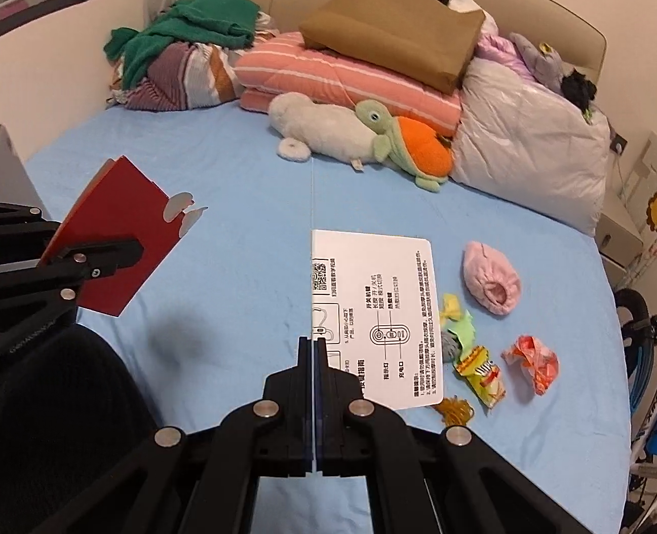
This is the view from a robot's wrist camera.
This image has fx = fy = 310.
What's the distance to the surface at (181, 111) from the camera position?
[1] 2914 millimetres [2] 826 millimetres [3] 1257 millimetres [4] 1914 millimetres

[2]

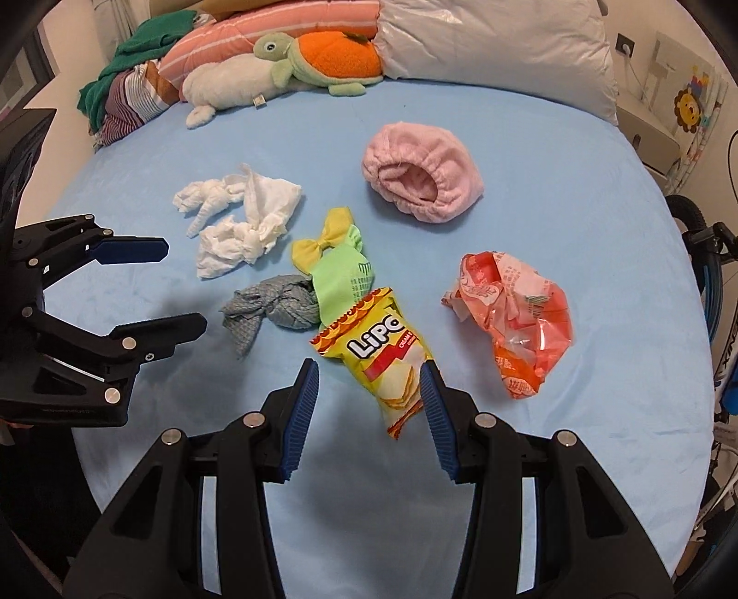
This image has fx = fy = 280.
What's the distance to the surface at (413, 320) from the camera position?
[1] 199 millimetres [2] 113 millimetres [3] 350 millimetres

[1]

